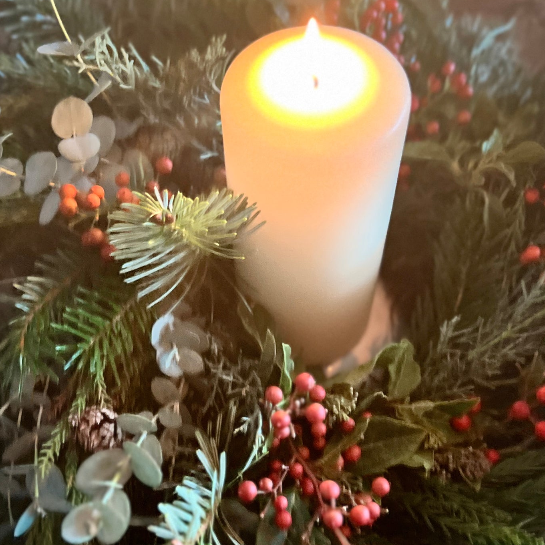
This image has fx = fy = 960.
Operator: Report the depth value at the green leaf at pixel (388, 444).
A: 591 millimeters B: 1485 millimeters C: 936 millimeters D: 372 millimeters
Robot: D
Operator: I'm wondering whether the white pillar candle is less wide than 30 millimeters.
A: Yes B: No
Robot: B
Operator: Do you know how wide the green leaf at pixel (388, 444) is?
A: 21 millimeters B: 11 millimeters C: 3 millimeters D: 5 millimeters
Robot: A
